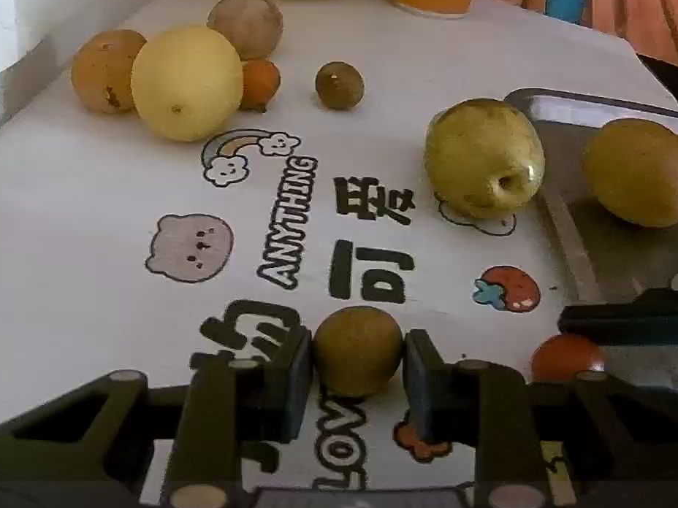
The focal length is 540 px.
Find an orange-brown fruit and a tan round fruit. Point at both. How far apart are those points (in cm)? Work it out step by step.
Orange-brown fruit: at (261, 74), depth ~ 27.9 cm
Tan round fruit: at (103, 65), depth ~ 24.4 cm
Gap in the image plane ~ 7.6 cm
Depth gap = 27.9 - 24.4 = 3.5 cm
Total distance = sqrt(gap in the image plane**2 + depth gap**2) = sqrt(7.6**2 + 3.5**2) = 8.4 cm
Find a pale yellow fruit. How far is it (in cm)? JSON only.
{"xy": [188, 74], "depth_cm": 22.5}
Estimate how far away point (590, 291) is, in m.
0.201
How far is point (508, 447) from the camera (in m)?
0.074
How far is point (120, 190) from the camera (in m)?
0.219
